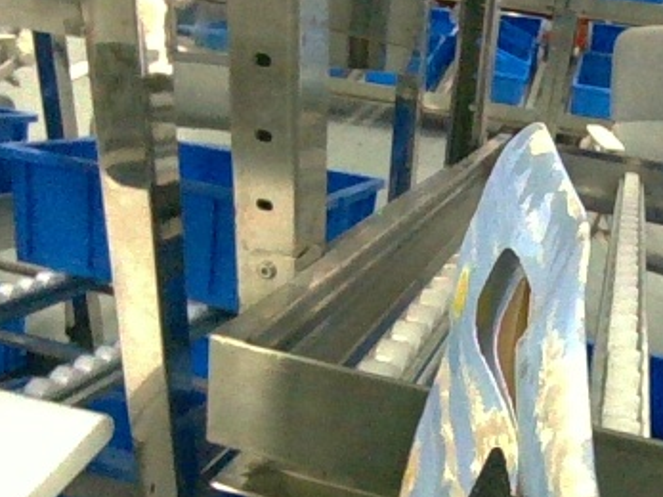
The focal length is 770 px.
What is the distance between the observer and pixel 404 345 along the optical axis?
0.545m

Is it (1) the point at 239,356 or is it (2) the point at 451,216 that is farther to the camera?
(2) the point at 451,216

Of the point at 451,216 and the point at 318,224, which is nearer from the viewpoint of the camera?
the point at 318,224

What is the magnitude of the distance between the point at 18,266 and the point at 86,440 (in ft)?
2.723

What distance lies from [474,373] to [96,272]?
44.37 inches

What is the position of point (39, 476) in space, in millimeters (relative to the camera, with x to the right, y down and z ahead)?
(-211, 168, 593)

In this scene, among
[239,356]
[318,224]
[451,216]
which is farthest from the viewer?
[451,216]

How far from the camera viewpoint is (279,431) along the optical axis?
0.472m

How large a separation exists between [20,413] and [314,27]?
1.287 ft

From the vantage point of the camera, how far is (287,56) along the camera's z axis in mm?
508

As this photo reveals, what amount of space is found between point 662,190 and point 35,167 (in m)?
0.935

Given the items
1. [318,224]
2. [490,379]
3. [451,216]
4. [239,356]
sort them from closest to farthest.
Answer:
[490,379], [239,356], [318,224], [451,216]

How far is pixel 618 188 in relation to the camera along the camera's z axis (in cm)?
114.1

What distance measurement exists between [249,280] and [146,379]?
115 millimetres

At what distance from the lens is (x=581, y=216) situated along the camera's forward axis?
95 mm

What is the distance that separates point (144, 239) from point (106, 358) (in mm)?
420

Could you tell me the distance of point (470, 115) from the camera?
108.9 centimetres

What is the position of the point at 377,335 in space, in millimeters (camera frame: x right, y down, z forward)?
(35, 66, 578)

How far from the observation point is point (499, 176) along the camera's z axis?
0.455 ft

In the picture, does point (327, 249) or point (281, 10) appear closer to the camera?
point (281, 10)

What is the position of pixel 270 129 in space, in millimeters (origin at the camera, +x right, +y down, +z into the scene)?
(-39, -79, 534)

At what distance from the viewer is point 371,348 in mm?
550

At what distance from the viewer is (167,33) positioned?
20.85 inches
